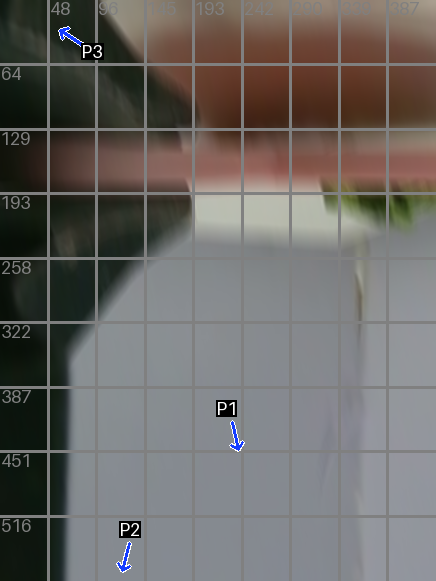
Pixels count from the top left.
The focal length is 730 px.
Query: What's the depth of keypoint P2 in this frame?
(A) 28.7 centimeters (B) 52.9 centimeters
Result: (B)
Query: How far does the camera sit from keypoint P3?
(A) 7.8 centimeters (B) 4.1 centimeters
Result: (A)
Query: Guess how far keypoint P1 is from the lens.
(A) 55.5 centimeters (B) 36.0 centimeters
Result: (A)
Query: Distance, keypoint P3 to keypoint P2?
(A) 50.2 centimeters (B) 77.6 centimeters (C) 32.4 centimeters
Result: (A)
